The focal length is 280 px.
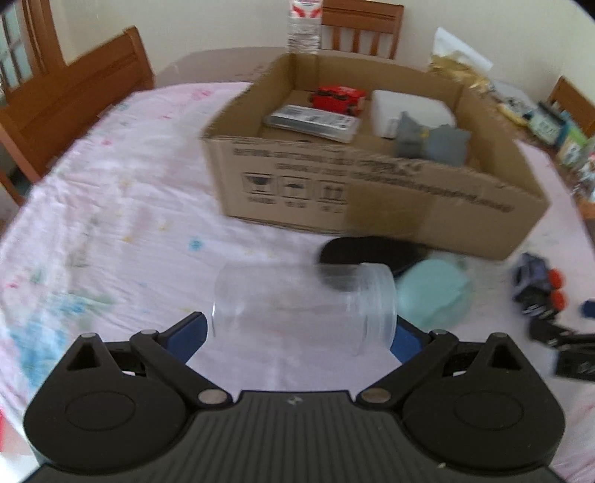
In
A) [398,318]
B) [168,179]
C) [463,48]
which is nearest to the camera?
[398,318]

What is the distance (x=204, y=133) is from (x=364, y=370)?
0.18 m

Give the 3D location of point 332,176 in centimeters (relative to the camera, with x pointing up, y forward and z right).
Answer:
(4.4, 16.3, 2.3)

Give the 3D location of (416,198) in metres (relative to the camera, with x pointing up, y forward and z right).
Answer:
(0.032, 0.161, 0.077)

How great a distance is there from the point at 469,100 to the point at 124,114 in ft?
1.67

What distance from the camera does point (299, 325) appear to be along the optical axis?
0.14m

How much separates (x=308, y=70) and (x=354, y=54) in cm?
33.6

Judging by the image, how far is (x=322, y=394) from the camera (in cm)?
6.0

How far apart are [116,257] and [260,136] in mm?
176

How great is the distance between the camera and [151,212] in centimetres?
22.1

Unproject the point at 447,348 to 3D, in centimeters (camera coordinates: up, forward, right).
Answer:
(-3.3, 7.9, 5.1)

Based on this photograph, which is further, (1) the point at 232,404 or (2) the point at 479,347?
(2) the point at 479,347

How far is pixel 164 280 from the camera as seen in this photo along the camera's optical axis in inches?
7.33

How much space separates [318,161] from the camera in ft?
0.51

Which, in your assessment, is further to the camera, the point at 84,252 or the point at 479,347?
the point at 84,252

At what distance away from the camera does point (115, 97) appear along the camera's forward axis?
437 millimetres

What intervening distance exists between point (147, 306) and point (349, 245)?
149 mm

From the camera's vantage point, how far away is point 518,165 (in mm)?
172

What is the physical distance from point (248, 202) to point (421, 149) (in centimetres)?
15.0

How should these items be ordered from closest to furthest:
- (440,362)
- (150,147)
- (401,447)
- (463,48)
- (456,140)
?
(401,447)
(440,362)
(456,140)
(150,147)
(463,48)

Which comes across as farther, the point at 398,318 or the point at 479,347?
the point at 398,318

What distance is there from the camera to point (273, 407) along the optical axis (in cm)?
5.5

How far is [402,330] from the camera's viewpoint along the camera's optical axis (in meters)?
0.11
